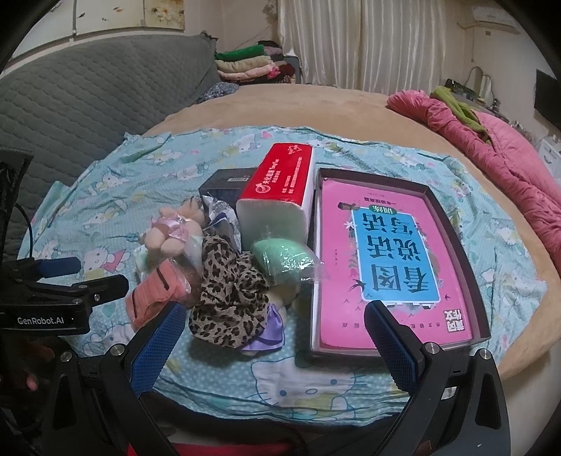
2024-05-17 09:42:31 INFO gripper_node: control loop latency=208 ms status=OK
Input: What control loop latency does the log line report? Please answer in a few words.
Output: 208 ms
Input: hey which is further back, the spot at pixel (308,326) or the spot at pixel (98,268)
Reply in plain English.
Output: Of the two, the spot at pixel (308,326) and the spot at pixel (98,268), the farther is the spot at pixel (98,268).
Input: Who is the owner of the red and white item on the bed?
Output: The photo does not show who owns it.
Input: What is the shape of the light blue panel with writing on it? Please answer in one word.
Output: Rectangular
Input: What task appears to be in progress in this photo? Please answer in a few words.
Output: Handling or sorting items on a bed
